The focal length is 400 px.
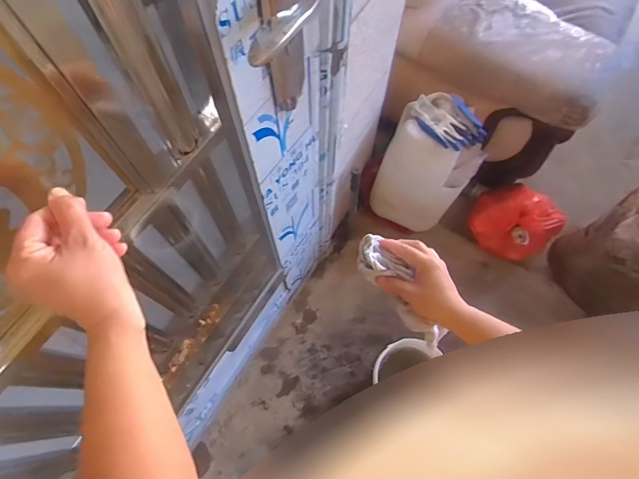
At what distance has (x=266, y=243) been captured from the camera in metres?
0.895

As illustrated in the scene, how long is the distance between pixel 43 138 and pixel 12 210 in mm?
65

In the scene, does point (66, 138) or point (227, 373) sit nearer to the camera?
point (66, 138)

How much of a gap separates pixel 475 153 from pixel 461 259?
1.312 ft

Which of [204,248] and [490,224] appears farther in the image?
[490,224]

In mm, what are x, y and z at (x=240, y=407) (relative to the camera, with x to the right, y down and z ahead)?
(-246, 525, 1258)

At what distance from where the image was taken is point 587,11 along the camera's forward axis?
1.475 meters

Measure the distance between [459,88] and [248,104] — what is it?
45.65 inches

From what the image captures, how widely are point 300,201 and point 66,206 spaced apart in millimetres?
626

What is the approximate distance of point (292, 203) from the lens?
870 mm

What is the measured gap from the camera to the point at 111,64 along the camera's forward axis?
0.337 metres

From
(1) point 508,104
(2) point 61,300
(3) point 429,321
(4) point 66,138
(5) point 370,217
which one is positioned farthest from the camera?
(5) point 370,217

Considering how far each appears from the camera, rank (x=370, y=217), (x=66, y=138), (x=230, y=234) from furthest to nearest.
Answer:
(x=370, y=217), (x=230, y=234), (x=66, y=138)

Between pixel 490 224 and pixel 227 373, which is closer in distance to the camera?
pixel 227 373

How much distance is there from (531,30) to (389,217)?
27.83 inches

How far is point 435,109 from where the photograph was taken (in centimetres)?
117.2

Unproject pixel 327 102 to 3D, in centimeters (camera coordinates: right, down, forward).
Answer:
(1.5, -24.5, 72.3)

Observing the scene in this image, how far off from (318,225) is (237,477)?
2.525 feet

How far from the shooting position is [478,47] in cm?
123.0

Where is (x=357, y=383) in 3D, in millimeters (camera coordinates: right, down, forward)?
(121, 461, 1290)

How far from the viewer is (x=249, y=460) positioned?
3.923ft

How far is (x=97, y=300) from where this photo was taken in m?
0.298

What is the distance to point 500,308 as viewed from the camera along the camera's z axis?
57.11 inches
